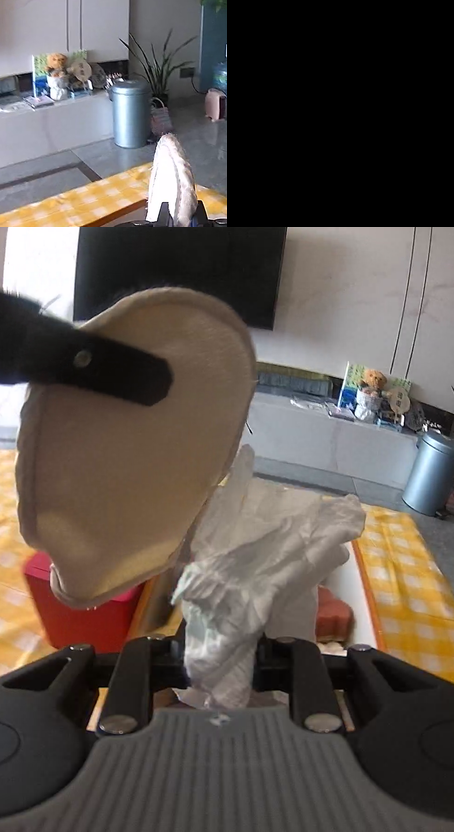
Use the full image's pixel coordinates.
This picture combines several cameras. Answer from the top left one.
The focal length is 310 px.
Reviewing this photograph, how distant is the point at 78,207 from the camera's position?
64.4 cm

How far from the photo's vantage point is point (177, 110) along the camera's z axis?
2502mm

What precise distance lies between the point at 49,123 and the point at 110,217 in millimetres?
1475

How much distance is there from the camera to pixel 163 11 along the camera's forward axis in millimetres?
2353

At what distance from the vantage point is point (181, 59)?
2.554 meters

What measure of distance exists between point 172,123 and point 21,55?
3.941 ft

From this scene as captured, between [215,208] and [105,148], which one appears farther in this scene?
[105,148]

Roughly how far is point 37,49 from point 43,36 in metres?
0.087

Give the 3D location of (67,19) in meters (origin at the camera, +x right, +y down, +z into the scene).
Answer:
(-0.332, -0.628, 2.003)

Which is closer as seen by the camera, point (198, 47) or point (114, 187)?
point (114, 187)

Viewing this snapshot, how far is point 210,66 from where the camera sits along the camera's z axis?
2706 millimetres

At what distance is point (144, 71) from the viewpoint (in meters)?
2.379

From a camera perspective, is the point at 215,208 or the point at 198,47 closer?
the point at 215,208

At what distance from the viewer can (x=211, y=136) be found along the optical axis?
201.7cm

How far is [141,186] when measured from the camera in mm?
712

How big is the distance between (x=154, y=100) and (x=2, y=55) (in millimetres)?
1100

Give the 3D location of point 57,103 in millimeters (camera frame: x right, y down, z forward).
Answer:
(-350, -65, 1900)

